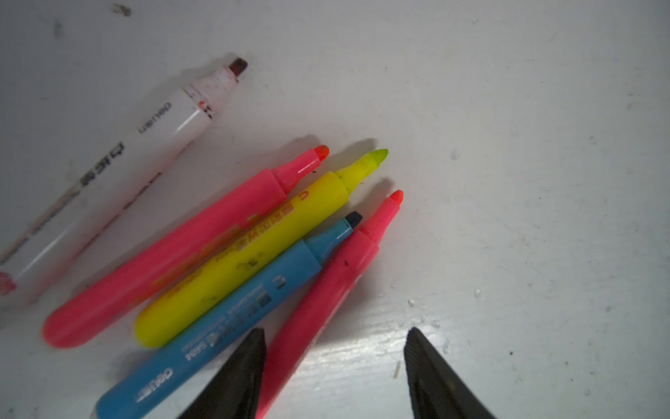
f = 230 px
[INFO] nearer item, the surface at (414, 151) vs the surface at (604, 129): the surface at (414, 151)
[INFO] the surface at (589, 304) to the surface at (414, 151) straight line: 13.8 cm
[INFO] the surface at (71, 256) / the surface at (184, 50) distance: 8.4 cm
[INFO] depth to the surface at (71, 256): 8.5 cm
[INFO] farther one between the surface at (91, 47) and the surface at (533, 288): the surface at (533, 288)
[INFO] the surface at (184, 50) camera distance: 9.7 cm
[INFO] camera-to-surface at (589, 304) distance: 13.8 cm
